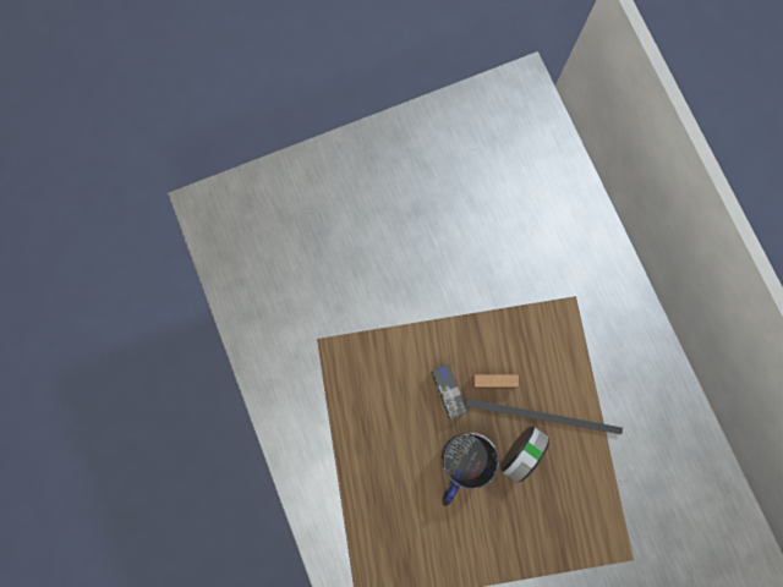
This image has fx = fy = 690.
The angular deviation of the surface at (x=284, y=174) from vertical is 90°.
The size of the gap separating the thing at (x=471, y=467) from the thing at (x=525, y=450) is 14 mm.
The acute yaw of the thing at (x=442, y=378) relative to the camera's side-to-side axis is 69°.
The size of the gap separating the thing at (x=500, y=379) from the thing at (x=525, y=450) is 63 mm.
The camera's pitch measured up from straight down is 10°.
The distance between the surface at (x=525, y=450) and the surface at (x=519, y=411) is 92 mm.
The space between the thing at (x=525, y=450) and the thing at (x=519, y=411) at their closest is 20 mm.
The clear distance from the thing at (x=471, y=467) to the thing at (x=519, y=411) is 43 mm.
